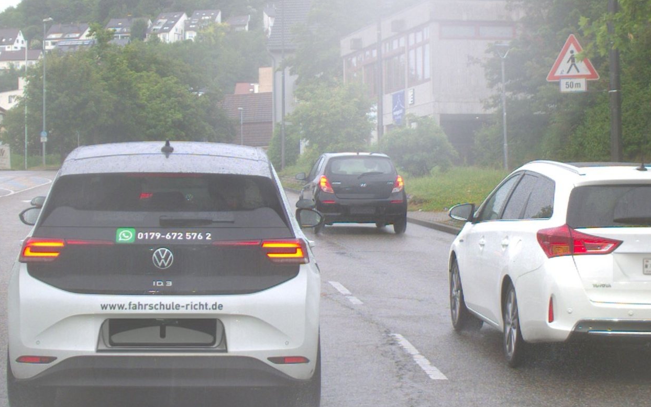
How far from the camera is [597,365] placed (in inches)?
452

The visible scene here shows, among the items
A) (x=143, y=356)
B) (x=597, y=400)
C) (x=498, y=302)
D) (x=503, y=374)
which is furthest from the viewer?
(x=498, y=302)

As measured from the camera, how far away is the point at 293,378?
925cm

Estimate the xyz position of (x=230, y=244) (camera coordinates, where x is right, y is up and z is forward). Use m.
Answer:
(-0.49, -0.21, 9.29)

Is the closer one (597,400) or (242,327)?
(242,327)

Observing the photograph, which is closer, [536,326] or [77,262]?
[77,262]

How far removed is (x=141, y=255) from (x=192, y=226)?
30 cm

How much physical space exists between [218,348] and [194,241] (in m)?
0.56

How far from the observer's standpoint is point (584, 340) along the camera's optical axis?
1142 cm

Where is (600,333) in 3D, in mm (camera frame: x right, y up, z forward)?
(1730, -817, 11388)

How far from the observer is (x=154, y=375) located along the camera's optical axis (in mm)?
9164

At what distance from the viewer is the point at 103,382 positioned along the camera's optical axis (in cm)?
917

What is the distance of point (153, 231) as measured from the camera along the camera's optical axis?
30.7 feet

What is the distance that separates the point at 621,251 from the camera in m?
11.4

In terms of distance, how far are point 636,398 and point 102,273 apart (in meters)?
3.86

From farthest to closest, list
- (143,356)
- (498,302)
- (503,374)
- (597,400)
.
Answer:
(498,302), (503,374), (597,400), (143,356)

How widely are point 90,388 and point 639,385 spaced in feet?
13.0

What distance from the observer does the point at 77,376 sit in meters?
9.20

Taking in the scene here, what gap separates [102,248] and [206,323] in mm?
652

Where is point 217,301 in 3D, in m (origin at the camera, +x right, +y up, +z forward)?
(-0.56, -0.50, 9.23)

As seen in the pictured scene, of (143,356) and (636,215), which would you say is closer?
(143,356)

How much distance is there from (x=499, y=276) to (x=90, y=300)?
5.00 m

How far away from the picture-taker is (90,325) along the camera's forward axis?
917 centimetres
